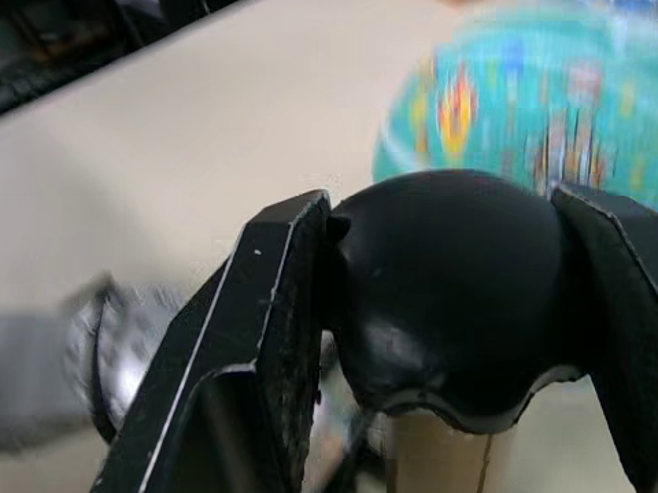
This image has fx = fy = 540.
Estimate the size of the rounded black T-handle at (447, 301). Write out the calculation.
Physical size ≈ 3.7 cm
Edges: (329, 301), (583, 301)
Apparent size = 583 − 329 = 254 px
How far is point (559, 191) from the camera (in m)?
0.093
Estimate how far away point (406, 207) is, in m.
0.086
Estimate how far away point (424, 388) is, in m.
0.068
